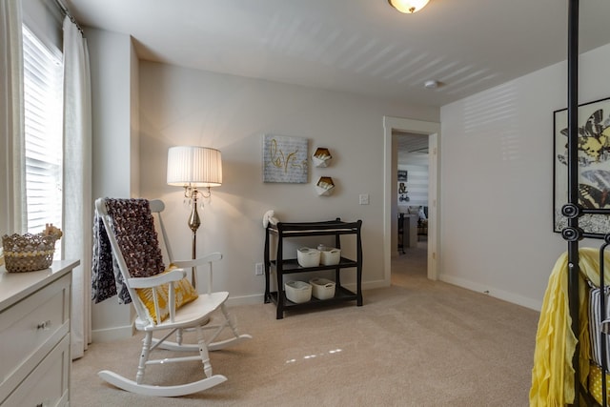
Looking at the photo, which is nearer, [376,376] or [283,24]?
[376,376]

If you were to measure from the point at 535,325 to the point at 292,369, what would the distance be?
2.08 metres

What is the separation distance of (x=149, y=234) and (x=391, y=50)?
7.67 ft

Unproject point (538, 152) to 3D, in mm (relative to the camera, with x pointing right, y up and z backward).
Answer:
(2252, 497, -2711)

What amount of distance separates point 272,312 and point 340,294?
72 cm

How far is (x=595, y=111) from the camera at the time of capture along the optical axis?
7.55 feet

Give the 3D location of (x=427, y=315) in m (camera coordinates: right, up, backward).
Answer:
(1.11, -1.02, -2.54)

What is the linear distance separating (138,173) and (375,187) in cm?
248

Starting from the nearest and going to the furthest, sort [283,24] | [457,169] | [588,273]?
1. [588,273]
2. [283,24]
3. [457,169]

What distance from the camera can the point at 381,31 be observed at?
207cm

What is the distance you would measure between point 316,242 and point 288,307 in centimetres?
81

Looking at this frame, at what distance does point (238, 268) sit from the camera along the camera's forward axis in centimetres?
279

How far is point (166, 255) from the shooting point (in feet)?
8.27

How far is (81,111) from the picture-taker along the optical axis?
1856 mm

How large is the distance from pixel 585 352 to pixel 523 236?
2.15m

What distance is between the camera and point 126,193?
2098 millimetres

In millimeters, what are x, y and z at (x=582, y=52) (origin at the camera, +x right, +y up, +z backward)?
(2362, 1280, -2385)

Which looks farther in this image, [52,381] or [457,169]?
[457,169]

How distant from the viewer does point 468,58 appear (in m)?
2.46

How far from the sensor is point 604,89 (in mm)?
2275

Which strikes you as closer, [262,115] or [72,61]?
[72,61]

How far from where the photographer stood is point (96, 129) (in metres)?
2.04

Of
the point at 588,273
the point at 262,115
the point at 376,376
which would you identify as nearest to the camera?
the point at 588,273
